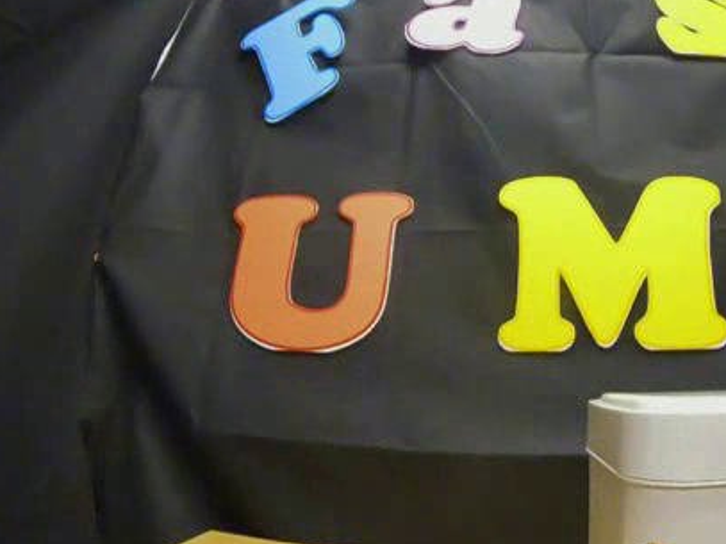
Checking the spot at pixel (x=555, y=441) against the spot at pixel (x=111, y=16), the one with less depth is the spot at pixel (x=555, y=441).
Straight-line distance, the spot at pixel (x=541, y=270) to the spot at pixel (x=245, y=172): 525 mm.
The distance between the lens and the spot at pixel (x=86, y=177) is 911 mm.
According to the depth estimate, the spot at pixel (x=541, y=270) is 783 mm from the camera.
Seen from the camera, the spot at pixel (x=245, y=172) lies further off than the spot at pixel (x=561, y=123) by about 127 mm.
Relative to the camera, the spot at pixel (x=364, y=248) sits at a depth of 862 mm.
